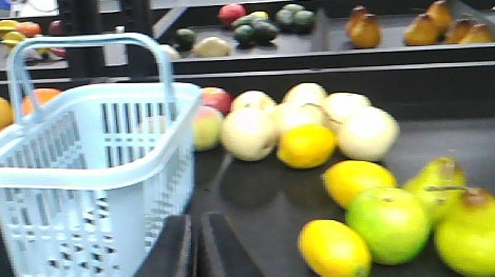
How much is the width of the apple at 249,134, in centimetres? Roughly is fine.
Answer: 8 centimetres.
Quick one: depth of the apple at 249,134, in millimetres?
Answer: 771 millimetres.
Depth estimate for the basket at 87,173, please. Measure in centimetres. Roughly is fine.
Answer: 46 centimetres.
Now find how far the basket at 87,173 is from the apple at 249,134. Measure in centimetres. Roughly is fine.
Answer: 36 centimetres.
